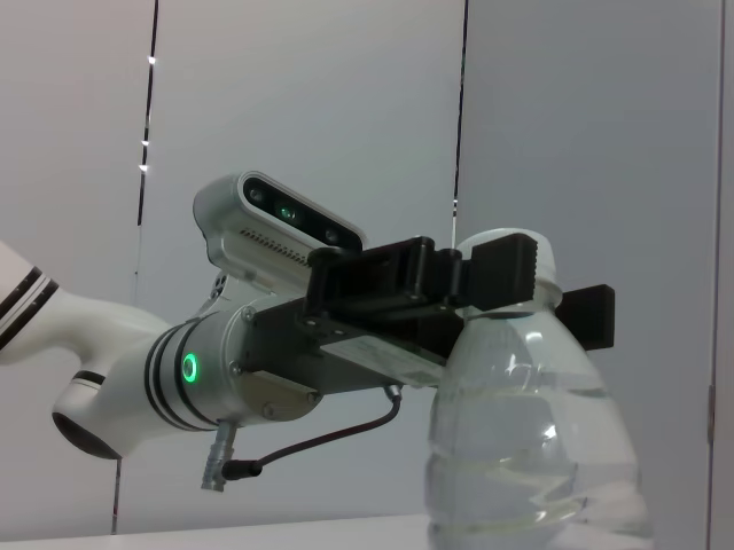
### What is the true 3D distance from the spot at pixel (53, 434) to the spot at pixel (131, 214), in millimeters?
Approximately 256mm.

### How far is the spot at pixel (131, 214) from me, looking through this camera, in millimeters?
Looks like 794mm.

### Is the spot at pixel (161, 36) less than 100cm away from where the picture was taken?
yes

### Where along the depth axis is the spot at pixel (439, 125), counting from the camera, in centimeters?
The camera is 93.5cm from the spot at pixel (439, 125).

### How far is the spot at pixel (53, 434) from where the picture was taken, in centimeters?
Around 76.7cm.

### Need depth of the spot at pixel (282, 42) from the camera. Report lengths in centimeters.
That's 86.1cm.

